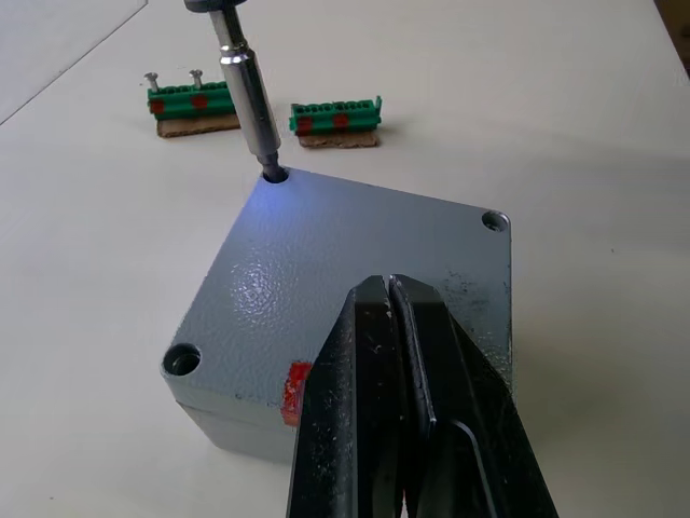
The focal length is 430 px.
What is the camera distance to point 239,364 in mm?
97

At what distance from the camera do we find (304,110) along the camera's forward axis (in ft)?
0.722

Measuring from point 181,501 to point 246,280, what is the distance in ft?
0.237

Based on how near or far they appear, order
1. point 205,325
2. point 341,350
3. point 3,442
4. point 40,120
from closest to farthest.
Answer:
point 341,350 < point 205,325 < point 3,442 < point 40,120

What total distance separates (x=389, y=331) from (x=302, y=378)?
26mm

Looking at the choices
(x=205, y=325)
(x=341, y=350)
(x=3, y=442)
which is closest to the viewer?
(x=341, y=350)

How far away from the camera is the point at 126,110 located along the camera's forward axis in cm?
23.0

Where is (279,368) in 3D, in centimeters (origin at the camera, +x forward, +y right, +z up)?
(9.7, -1.5, -2.5)

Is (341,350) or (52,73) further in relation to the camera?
(52,73)

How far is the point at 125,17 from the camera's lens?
0.287m

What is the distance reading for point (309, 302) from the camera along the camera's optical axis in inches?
4.16

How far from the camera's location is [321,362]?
2.87 inches

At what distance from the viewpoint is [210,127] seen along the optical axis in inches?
8.77

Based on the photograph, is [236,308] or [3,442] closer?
[236,308]

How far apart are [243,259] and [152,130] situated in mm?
149

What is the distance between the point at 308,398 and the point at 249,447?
7.0 cm

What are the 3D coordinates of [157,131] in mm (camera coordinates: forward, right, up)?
(218, -97, 66)

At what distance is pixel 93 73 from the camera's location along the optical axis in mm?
247

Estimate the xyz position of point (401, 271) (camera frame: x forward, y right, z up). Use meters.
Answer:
(0.111, 0.015, -0.003)

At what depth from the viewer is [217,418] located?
0.351ft

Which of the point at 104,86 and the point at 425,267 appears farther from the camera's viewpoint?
the point at 104,86

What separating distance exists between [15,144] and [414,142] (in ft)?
0.668

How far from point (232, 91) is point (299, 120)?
0.111m
